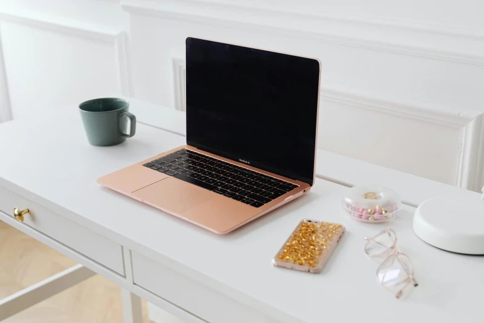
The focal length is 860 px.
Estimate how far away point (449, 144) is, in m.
1.781
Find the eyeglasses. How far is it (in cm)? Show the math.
Location: (391, 263)
Edges: (377, 234), (406, 294)
Apparent size = sqrt((406 - 377)**2 + (294 - 234)**2) = 67 px
Physical size ~ 9.4 cm
Depth = focal length * physical size / apparent size = 860 * 9.4 / 67 = 120.7 cm
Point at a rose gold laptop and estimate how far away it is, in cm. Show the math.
Location: (235, 138)
Edges: (170, 212), (305, 58)
Apparent size = sqrt((305 - 170)**2 + (212 - 58)**2) = 205 px
Physical size ~ 34.8 cm
Depth = focal length * physical size / apparent size = 860 * 34.8 / 205 = 146.0 cm
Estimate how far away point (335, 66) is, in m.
1.896
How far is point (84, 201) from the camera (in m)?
1.413
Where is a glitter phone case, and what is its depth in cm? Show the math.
Location: (309, 245)
Edges: (274, 265), (342, 224)
Apparent size = sqrt((342 - 274)**2 + (265 - 224)**2) = 79 px
Physical size ~ 11.6 cm
Depth = focal length * physical size / apparent size = 860 * 11.6 / 79 = 126.3 cm
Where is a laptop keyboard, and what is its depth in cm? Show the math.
Location: (222, 177)
Edges: (146, 163), (293, 189)
Apparent size = sqrt((293 - 146)**2 + (189 - 163)**2) = 149 px
Physical size ~ 25.6 cm
Depth = focal length * physical size / apparent size = 860 * 25.6 / 149 = 147.8 cm
